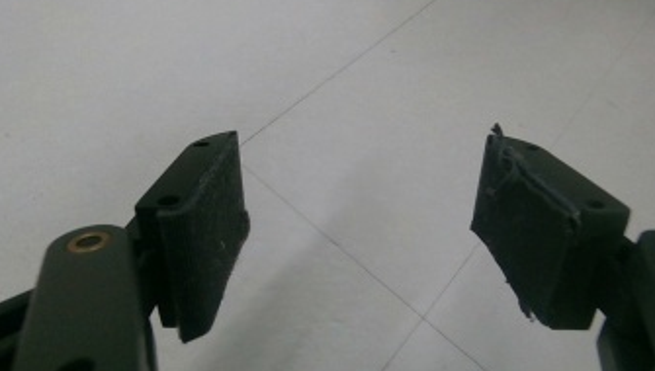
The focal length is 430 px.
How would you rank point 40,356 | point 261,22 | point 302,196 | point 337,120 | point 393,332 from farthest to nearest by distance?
point 261,22
point 337,120
point 302,196
point 393,332
point 40,356

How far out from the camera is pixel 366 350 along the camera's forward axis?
0.421 ft

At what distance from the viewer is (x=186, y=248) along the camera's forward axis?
7.7 cm

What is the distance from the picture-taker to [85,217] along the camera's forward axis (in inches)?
5.63

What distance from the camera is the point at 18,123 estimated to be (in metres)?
0.16

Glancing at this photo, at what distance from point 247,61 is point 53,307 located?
0.488ft

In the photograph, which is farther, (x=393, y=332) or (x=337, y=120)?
(x=337, y=120)

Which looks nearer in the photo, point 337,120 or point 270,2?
point 337,120

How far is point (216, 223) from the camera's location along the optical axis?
9.0 cm

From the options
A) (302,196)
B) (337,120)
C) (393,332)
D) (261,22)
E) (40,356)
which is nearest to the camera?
(40,356)

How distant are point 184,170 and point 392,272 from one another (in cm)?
8.1

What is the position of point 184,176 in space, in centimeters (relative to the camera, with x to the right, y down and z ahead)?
(-2.9, -0.2, 8.7)

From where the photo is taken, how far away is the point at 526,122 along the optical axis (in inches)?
7.34

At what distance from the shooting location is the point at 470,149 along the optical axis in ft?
0.57

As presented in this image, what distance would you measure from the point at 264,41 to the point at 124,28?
0.06m

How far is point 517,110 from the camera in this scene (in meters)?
0.19

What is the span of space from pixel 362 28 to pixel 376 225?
0.11 metres

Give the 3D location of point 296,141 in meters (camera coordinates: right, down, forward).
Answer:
(-0.012, -0.017, 0.169)

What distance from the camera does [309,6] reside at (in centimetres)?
21.5

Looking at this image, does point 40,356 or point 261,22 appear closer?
point 40,356

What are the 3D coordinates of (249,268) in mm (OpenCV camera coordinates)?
(-26, 27, 139)

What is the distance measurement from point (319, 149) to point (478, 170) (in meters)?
0.06
